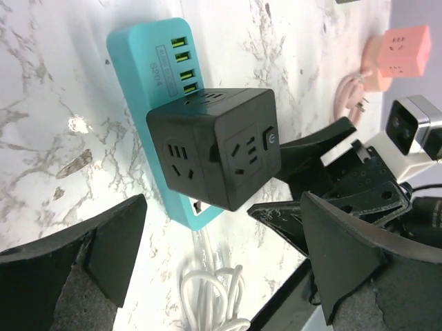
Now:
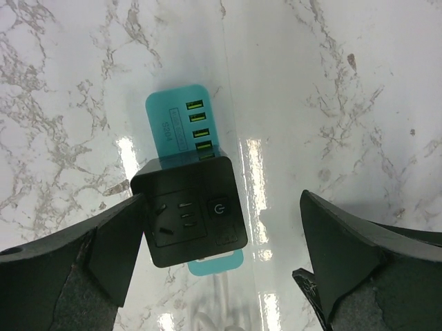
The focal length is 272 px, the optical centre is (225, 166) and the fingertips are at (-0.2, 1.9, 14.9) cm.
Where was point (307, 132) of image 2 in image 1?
[246, 75]
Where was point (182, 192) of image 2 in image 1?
[249, 128]
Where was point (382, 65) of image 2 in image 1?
[284, 15]
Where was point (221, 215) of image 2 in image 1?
[273, 144]
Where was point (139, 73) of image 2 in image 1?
[84, 1]
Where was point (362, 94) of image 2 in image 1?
[275, 40]
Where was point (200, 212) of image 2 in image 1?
[258, 145]
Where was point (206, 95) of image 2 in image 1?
[189, 31]
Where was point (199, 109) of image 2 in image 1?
[184, 48]
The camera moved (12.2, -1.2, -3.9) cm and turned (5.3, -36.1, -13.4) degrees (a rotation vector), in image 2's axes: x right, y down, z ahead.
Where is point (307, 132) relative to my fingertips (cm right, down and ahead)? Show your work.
In image 1: (246, 75)
Lens distortion: small
Corrected for the turn = (246, 75) rotated by (-5.3, 36.1, 13.4) degrees = (479, 111)
Disparity in x = 479 − 307 = 172 px
Pixels from centre = 479 − 225 = 254 px
Depth = (focal length × move right − pixels from centre × move ahead) / disparity = (272 × 12.2 − 254 × (-3.9)) / 172 = (3318.4 − (-990.6)) / 172 = 4309 / 172 = 25.1 cm
Right of the camera = (x − centre x) × depth / focal length = (307 − 225) × 25.1 / 272 = 7.6 cm
Down from the camera = (y − centre y) × depth / focal length = (132 − 166) × 25.1 / 272 = -3.1 cm
Offset = (right, down, depth) − fingertips = (7.6, -3.1, 25.1) − (-0.2, 1.9, 14.9) = (7.8, -5.0, 10.2) cm
If I closed now, would that point be between the fingertips? no
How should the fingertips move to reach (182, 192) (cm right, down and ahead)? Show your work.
In image 1: (249, 128)
Lens distortion: small
Corrected for the turn = (249, 128) rotated by (-5.3, 36.1, 13.4) degrees = (469, 180)
Disparity in x = 469 − 182 = 287 px
Pixels from centre = 469 − 225 = 244 px
Depth = (focal length × move right − pixels from centre × move ahead) / disparity = (272 × 12.2 − 244 × (-3.9)) / 287 = (3318.4 − (-951.6)) / 287 = 4270 / 287 = 14.9 cm
Right of the camera = (x − centre x) × depth / focal length = (182 − 225) × 14.9 / 272 = -2.4 cm
Down from the camera = (y − centre y) × depth / focal length = (192 − 166) × 14.9 / 272 = 1.4 cm
Offset = (right, down, depth) − fingertips = (-2.4, 1.4, 14.9) − (-0.2, 1.9, 14.9) = (-2.2, -0.5, 0.0) cm
If I closed now, would that point be between the fingertips? maybe
